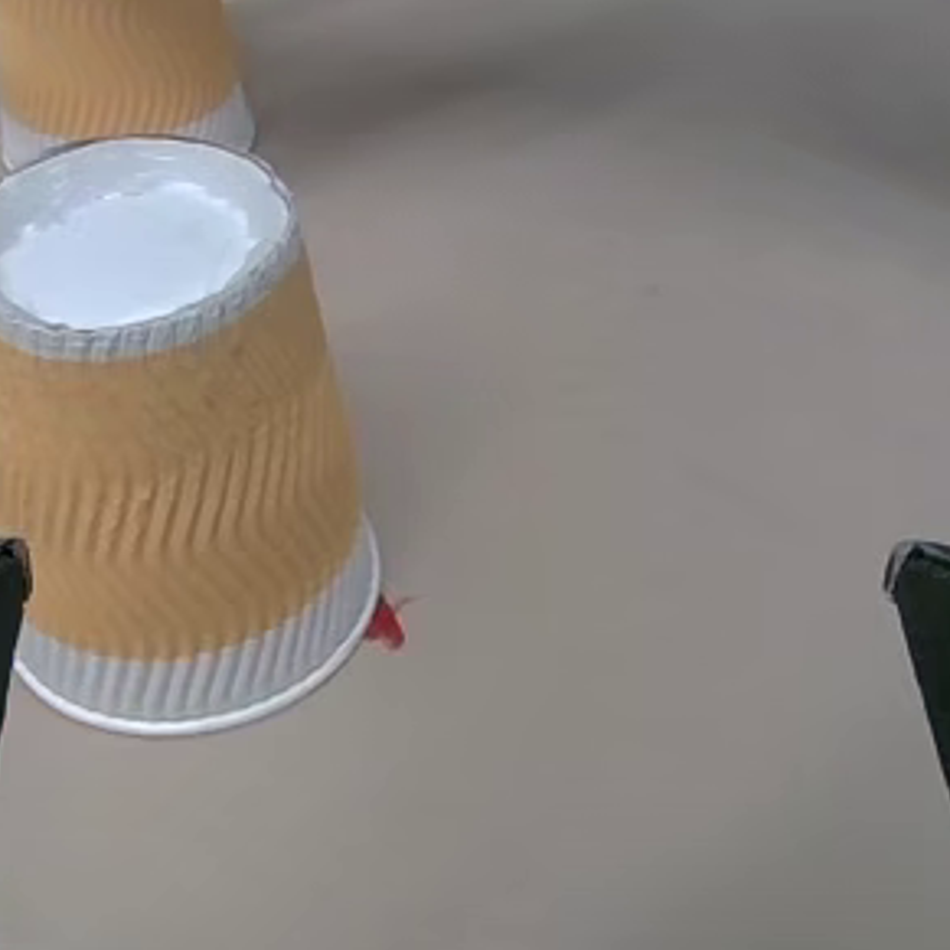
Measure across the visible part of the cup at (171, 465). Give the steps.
Actual size ≈ 10.1 cm
Edges: (114, 142), (218, 730)
Apparent size = √((218 - 114)² + (730 - 142)²) = 597 px
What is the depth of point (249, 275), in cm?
18.6
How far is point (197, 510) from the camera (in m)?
0.198
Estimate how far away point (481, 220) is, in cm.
32.7
